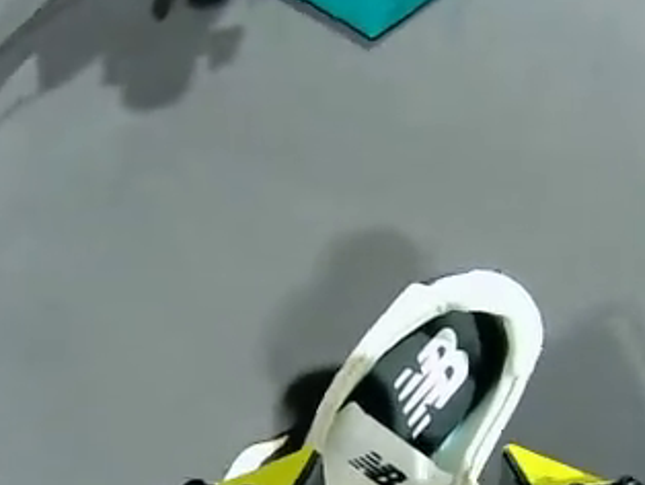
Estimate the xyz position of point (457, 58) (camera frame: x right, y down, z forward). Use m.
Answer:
(0.106, -0.159, 0.334)

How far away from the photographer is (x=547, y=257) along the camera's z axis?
280mm

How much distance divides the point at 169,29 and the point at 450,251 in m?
0.331

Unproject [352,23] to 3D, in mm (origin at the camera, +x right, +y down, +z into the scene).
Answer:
(17, -188, 342)

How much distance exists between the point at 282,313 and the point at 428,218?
4.64 inches

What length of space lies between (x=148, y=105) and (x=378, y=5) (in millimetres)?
203

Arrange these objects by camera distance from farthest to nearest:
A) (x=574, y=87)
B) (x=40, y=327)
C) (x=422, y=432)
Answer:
(x=574, y=87) → (x=40, y=327) → (x=422, y=432)

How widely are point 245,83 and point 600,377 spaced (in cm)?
35.6

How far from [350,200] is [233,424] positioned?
17.1 cm

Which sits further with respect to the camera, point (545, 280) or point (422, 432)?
point (545, 280)

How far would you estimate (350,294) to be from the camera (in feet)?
0.932

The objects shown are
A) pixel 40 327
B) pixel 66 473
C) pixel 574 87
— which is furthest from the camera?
pixel 574 87

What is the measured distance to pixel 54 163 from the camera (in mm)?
337

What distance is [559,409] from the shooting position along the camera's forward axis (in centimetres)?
24.9

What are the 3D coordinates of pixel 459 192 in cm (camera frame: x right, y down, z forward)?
(9.6, -3.7, 29.9)

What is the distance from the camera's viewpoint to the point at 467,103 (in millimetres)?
320

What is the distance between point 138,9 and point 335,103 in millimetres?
260

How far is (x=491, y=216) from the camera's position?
0.958 feet

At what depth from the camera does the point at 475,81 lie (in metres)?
0.327

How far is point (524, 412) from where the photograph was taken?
251mm

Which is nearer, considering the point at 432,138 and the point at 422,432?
the point at 422,432

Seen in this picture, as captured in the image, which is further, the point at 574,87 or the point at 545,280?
the point at 574,87

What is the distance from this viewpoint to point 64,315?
0.296 m
